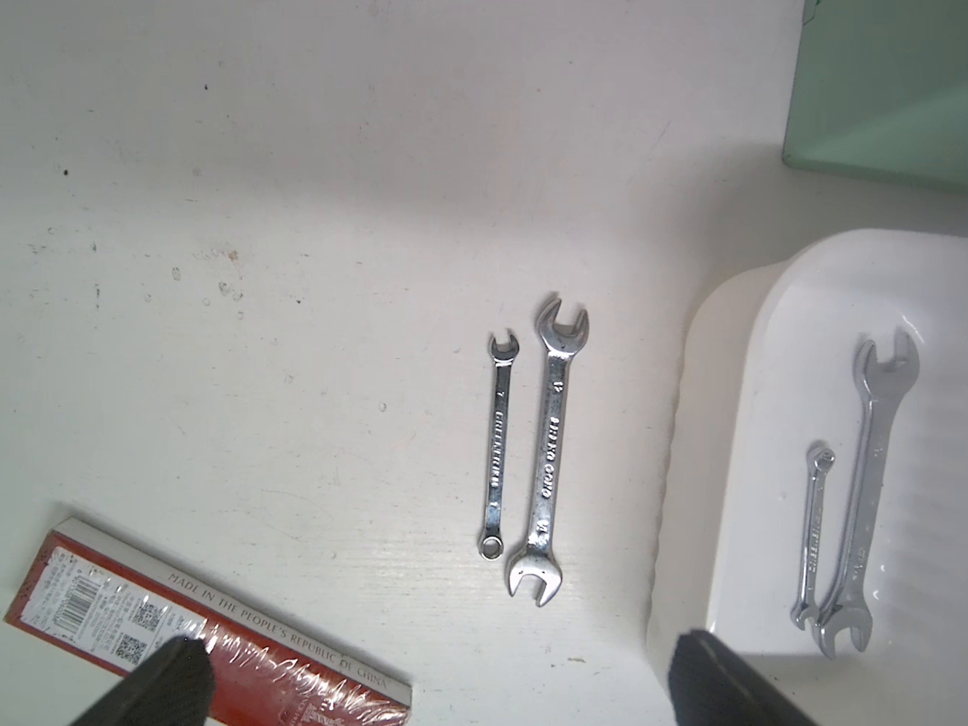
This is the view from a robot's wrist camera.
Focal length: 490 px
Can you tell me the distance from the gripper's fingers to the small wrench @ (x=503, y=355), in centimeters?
About 16.9 cm straight-line.
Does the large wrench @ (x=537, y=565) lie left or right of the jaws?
Easy: right.
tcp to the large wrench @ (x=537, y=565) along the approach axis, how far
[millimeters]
Roughly 130 mm ahead of the tips.
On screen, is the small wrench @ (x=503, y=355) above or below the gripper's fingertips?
The small wrench @ (x=503, y=355) appears above the gripper's fingertips in the camera image.
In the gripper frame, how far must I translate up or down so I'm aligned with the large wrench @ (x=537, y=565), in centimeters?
Move the gripper 11.4 cm down.
